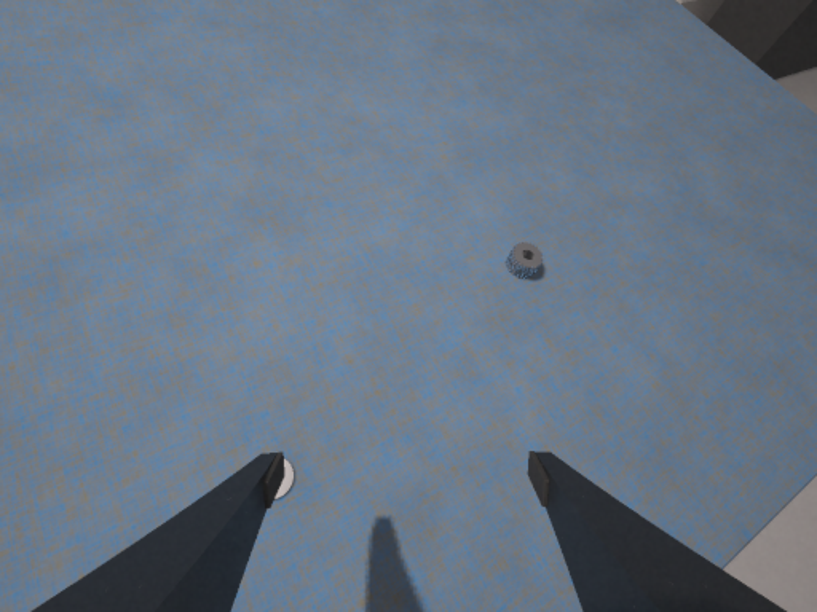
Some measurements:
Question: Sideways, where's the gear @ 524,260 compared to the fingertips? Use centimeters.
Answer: 9.3 centimeters right

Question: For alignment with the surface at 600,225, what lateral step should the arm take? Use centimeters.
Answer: 17.9 centimeters right

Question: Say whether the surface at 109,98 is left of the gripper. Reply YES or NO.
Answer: YES

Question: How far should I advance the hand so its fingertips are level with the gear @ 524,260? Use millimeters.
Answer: 198 millimeters

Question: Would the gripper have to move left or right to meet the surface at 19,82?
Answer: Left

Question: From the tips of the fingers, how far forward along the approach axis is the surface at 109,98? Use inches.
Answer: 10.0 inches

